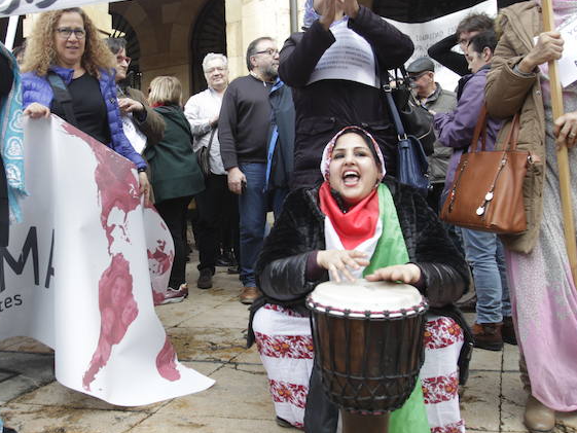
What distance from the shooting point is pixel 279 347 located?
2.53 meters

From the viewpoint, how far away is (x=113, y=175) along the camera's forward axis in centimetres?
308

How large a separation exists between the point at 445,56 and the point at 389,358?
413cm

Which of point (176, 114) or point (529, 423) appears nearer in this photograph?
point (529, 423)

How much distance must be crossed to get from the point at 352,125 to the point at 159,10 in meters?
10.0

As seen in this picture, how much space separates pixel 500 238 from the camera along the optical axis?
289cm

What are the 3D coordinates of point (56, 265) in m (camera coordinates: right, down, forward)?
(-1.07, 0.23, 2.84)

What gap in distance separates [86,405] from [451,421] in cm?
158

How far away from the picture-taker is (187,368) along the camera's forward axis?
10.6 ft

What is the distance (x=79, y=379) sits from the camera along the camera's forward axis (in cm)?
274

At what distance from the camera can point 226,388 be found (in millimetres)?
3073

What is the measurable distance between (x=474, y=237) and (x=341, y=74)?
165 centimetres

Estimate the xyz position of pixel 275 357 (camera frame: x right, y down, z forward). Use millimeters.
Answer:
(-57, 560, 2551)

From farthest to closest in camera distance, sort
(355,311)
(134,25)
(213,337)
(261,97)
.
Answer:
1. (134,25)
2. (261,97)
3. (213,337)
4. (355,311)

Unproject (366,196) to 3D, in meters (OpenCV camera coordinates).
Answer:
(0.31, -0.08, 2.53)

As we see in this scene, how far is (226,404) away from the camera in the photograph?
9.38ft

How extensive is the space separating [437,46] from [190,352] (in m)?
3.25

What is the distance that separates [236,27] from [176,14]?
3479 mm

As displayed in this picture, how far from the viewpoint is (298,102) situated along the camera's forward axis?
3090 mm

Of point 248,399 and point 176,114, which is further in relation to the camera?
point 176,114

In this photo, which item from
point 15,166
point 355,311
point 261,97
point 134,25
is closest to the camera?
point 355,311

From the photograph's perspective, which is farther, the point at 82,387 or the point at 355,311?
the point at 82,387

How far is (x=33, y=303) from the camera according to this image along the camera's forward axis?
126 inches
